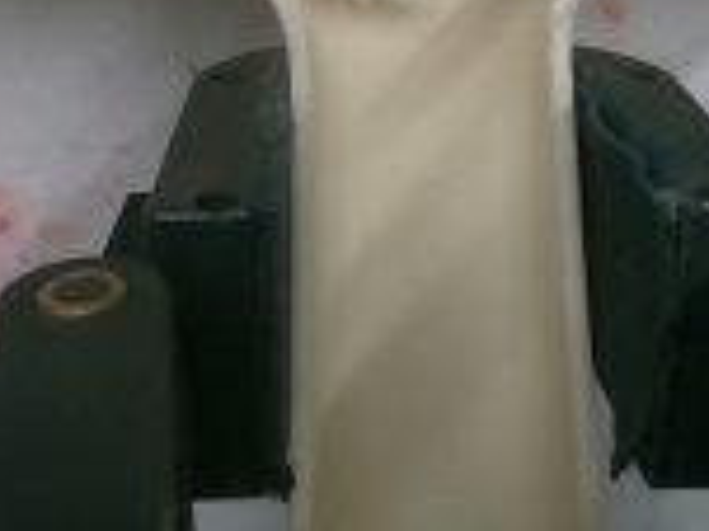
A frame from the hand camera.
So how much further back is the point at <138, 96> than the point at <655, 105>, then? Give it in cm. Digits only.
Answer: 3.0
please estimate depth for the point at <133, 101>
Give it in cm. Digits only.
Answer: 11.4
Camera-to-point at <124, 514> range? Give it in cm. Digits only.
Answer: 5.3
